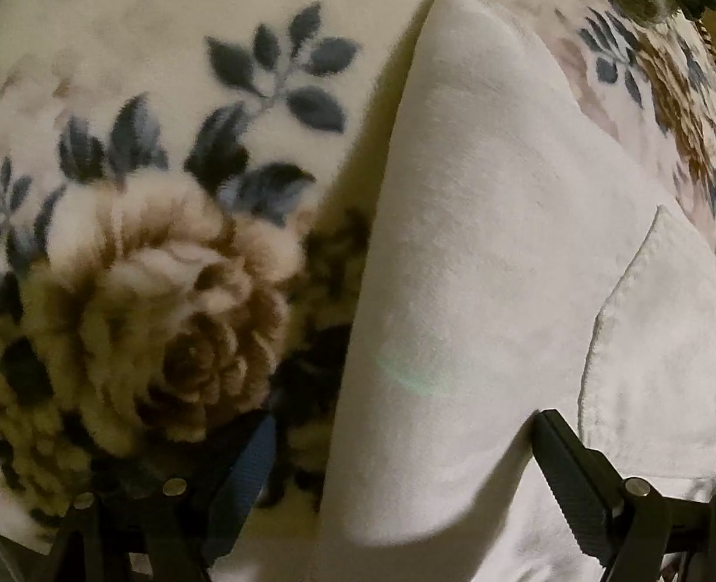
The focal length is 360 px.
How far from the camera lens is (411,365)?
3.51 inches

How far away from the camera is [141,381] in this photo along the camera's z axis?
100 mm

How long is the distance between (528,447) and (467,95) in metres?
0.122

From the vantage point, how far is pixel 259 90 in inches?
4.00

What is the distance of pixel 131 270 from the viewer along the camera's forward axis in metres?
0.099

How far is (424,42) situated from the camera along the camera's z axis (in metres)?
0.100

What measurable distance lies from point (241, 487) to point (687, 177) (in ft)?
1.054

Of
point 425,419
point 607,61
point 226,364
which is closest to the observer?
point 425,419

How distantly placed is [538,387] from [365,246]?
0.079 m

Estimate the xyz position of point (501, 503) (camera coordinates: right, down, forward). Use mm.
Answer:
(50, 76, 104)

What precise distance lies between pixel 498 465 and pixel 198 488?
93mm

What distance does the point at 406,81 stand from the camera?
4.14 inches

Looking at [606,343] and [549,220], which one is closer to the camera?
[549,220]

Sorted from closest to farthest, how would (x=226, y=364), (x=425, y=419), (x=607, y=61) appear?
(x=425, y=419), (x=226, y=364), (x=607, y=61)

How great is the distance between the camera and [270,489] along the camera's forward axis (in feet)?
0.362

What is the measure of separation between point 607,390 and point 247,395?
0.504 ft

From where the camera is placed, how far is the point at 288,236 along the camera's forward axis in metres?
0.115

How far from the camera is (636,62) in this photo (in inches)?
6.07

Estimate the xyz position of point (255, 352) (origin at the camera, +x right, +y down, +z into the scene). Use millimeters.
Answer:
(-34, 20, 113)

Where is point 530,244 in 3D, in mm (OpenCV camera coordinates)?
(53, -15, 101)

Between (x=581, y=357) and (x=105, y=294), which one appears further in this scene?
(x=581, y=357)

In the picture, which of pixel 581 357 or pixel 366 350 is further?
pixel 581 357

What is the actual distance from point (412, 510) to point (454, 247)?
0.076 m
